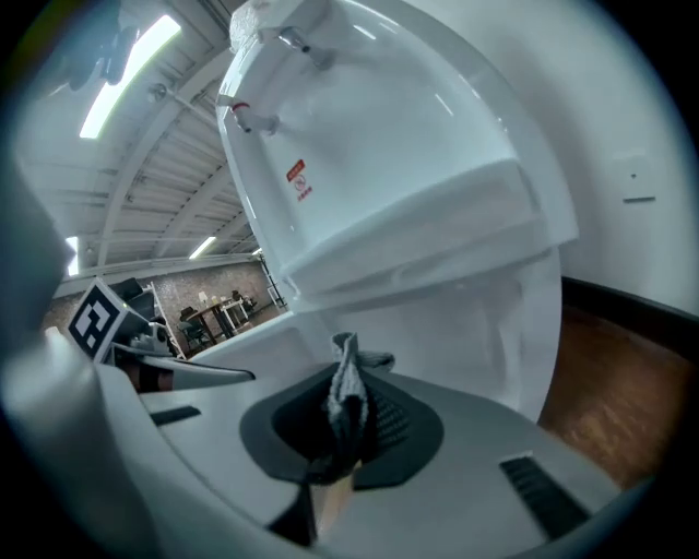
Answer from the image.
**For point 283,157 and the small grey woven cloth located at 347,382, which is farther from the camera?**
point 283,157

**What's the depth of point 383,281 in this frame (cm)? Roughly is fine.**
about 12cm

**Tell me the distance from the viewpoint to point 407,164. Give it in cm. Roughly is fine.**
about 11cm

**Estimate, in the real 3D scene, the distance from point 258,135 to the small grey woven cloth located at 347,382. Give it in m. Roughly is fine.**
about 0.31m

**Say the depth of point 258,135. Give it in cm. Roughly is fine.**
about 17cm

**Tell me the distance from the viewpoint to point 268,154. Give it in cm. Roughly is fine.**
about 18cm

